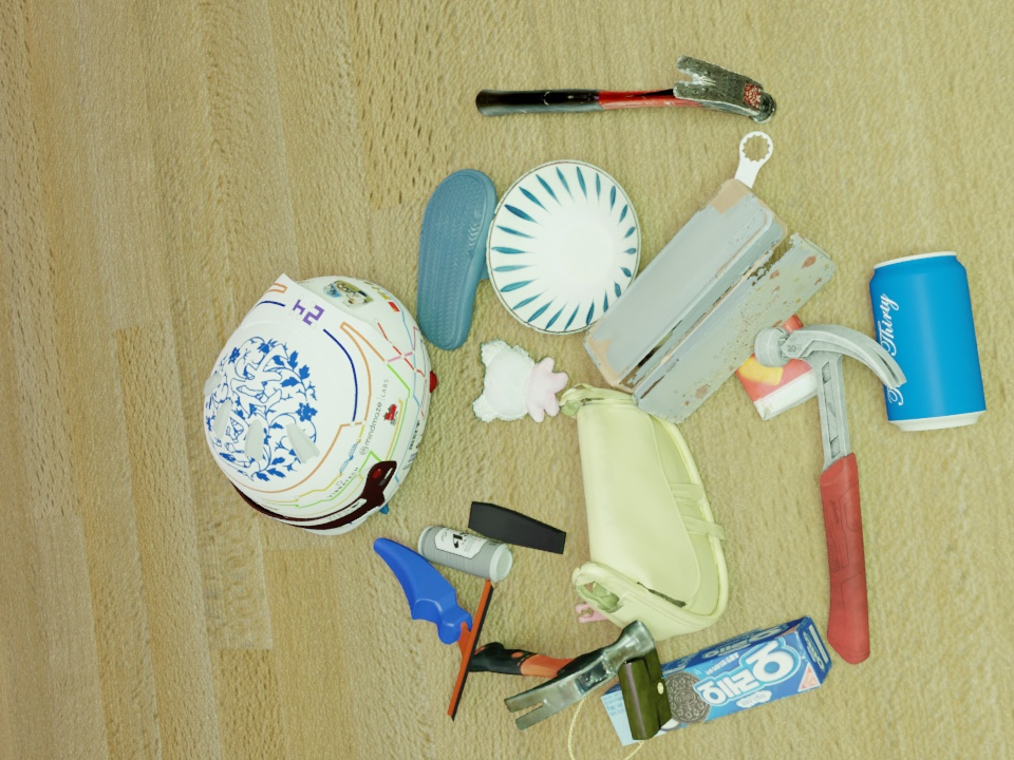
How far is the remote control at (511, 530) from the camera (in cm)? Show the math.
Opposite edges: (469, 514), (565, 544)
Real span across the line of sight ≈ 11.3 cm
Span in the image = √((565 - 469)² + (544 - 514)²) = 101 px
Focal length ≈ 970 px
Depth = focal length · real span / span in the image = 970 · 11.3 / 101 = 108.5 cm
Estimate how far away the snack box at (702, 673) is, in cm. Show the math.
Opposite edges: (606, 713), (826, 647)
Real span across the line of sight ≈ 22.6 cm
Span in the image = √((826 - 606)² + (713 - 647)²) = 230 px
Depth = focal length · real span / span in the image = 970 · 22.6 / 230 = 95.3 cm
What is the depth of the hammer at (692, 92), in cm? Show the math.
Opposite edges: (478, 91), (774, 99)
Real span across the line of sight ≈ 29.8 cm
Span in the image = √((774 - 478)² + (99 - 91)²) = 296 px
Depth = focal length · real span / span in the image = 970 · 29.8 / 296 = 97.7 cm
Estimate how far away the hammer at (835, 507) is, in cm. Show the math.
Opposite edges: (775, 327), (863, 661)
Real span across the line of sight ≈ 30.9 cm
Span in the image = √((863 - 775)² + (661 - 327)²) = 345 px
Depth = focal length · real span / span in the image = 970 · 30.9 / 345 = 86.9 cm
